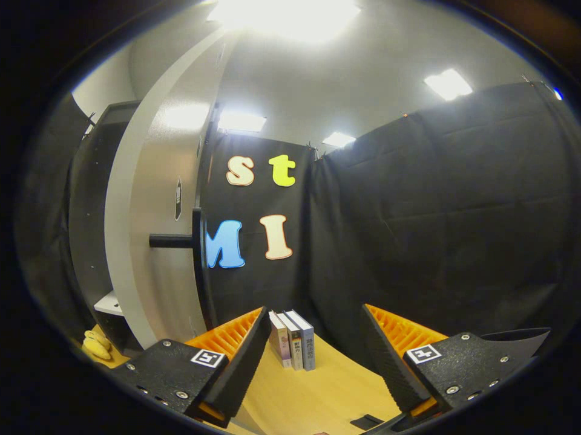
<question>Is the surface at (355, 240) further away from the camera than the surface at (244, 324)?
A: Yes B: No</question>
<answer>A</answer>
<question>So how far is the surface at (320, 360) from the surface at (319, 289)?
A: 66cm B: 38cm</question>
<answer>A</answer>
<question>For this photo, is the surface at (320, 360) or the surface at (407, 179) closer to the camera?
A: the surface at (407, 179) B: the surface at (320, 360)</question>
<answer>B</answer>
